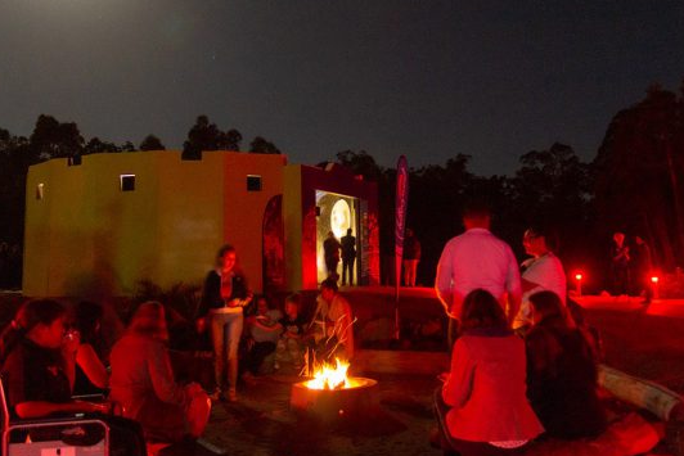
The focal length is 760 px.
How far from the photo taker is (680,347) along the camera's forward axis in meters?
10.3

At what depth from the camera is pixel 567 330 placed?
14.8 feet

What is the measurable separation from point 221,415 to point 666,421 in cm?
432

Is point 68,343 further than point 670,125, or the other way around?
point 670,125

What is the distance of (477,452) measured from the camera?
167 inches

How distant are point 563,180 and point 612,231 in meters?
11.7

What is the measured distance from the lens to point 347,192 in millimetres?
22200

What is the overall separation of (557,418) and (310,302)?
1304 centimetres

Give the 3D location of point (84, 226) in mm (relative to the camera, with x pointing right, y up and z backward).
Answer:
(-7666, 38, -22620)

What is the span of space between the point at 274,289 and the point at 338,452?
558 inches

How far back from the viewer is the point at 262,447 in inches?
252

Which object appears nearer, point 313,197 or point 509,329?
point 509,329

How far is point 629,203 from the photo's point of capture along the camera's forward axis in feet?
85.8

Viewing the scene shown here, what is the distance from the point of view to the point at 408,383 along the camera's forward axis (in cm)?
956

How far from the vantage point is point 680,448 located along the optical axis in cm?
508

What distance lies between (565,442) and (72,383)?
10.9 ft

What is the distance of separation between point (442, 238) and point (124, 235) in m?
15.5

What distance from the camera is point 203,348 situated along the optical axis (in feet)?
34.3

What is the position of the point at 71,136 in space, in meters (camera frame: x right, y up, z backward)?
(-16.89, 5.70, -47.47)

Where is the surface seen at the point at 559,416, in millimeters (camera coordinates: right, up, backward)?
(1307, -1133, -4519)

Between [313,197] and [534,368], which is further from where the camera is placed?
[313,197]

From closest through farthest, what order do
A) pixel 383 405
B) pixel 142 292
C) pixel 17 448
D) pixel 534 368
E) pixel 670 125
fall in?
pixel 17 448, pixel 534 368, pixel 383 405, pixel 142 292, pixel 670 125

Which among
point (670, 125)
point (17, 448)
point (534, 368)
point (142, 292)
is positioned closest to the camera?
point (17, 448)
